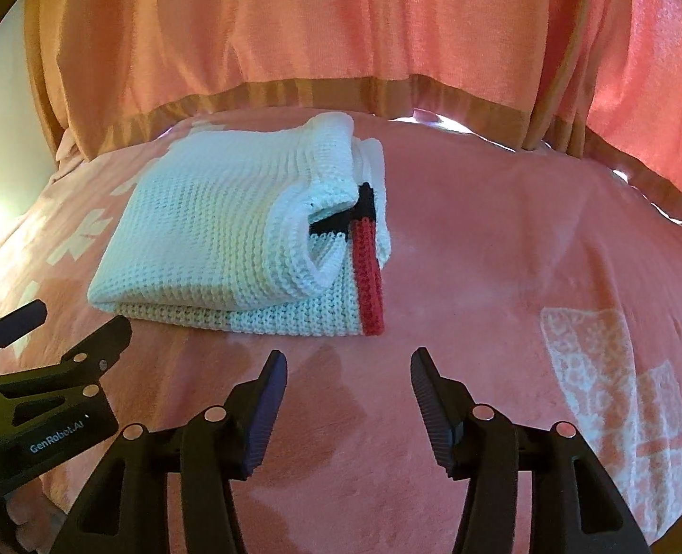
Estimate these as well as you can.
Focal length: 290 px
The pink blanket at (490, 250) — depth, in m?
Depth: 0.217m.
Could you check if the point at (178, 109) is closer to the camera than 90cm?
Yep
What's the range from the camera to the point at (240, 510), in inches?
It's about 4.6in away.
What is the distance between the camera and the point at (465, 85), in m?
Around 0.337m.
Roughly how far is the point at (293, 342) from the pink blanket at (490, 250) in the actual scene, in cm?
Estimated: 16.9cm.
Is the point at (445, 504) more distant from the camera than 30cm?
Nope
